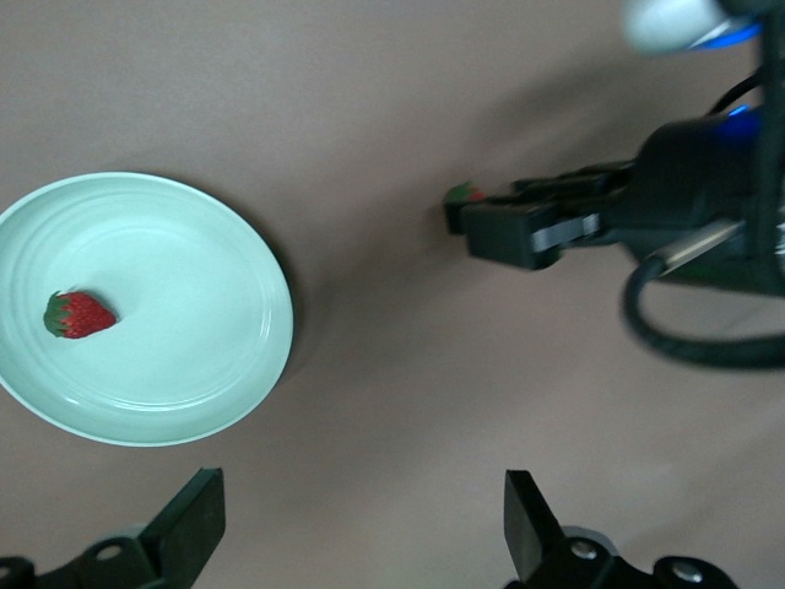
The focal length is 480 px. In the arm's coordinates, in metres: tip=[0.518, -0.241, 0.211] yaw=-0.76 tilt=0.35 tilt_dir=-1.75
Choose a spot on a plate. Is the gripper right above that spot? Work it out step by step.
Plate: pixel (185, 356)
Where the gripper would land: (326, 281)
Gap right in the picture ≈ -0.107 m
Gap up in the picture ≈ -0.047 m
Picture right, in the arm's axes = (cos(yaw), sin(yaw)) = (cos(-0.76), sin(-0.76)) = (0.725, -0.689)
Picture up, in the arm's axes = (-sin(yaw), cos(yaw)) = (0.689, 0.725)
Move = gap right · picture right + gap up · picture up = -0.107 · (0.725, -0.689) + (-0.047) · (0.689, 0.725) = (-0.110, 0.040) m
Target = tip + move = (0.518, -0.241) + (-0.110, 0.040) = (0.408, -0.201) m
Distance to move = √((-0.110)² + 0.040²) = 0.117 m
Lined up (within 0.02 m)? 0.117 ≥ 0.02, so no
